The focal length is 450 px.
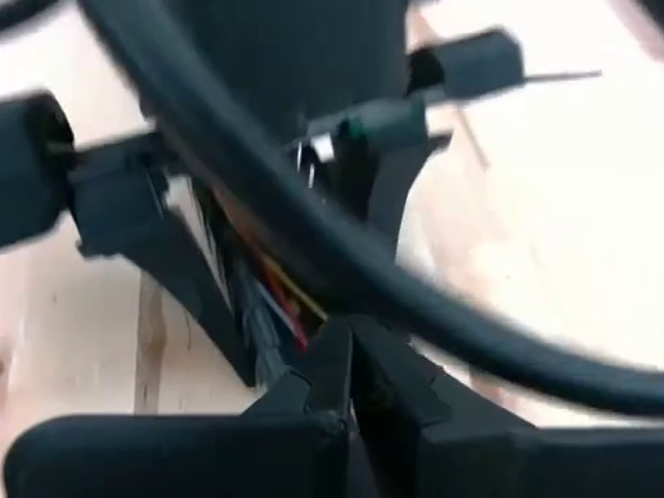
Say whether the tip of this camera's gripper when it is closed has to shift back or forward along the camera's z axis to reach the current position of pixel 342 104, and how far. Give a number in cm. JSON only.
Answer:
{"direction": "back", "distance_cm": 2.1}

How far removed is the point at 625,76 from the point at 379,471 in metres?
0.35

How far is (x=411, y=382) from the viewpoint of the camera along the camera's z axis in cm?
7.0

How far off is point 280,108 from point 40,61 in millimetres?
249

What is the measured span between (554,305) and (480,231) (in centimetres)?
4.9

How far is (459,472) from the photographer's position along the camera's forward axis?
4.7cm

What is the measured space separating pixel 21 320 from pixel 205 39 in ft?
0.53

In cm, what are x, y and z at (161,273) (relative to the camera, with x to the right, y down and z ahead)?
(-5.4, 0.8, 13.6)

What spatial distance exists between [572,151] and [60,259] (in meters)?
0.28

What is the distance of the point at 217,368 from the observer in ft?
0.58

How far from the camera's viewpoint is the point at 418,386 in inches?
2.68

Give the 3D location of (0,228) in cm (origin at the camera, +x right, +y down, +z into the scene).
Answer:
(-8.4, -0.5, 10.7)

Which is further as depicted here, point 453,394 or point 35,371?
point 35,371

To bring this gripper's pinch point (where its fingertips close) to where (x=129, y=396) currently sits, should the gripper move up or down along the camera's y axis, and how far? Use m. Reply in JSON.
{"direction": "down", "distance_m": 0.038}

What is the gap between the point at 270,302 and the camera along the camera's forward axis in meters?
0.16

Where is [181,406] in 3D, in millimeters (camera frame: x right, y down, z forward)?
(-58, 61, 168)

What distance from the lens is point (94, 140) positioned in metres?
0.23

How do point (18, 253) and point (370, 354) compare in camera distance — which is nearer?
point (370, 354)

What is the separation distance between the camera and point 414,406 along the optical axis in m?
0.06

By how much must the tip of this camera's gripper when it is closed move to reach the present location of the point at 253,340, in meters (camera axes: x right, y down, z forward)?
(-0.033, 0.015, 0.051)

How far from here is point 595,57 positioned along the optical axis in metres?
0.33

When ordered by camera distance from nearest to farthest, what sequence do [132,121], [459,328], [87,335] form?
[459,328], [87,335], [132,121]

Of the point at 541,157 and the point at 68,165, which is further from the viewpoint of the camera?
the point at 541,157

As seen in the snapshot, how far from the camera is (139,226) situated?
0.412ft

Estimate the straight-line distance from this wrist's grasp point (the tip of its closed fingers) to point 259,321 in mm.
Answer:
60

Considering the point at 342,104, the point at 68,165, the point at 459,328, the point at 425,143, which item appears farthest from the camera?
the point at 425,143

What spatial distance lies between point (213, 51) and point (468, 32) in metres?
0.30
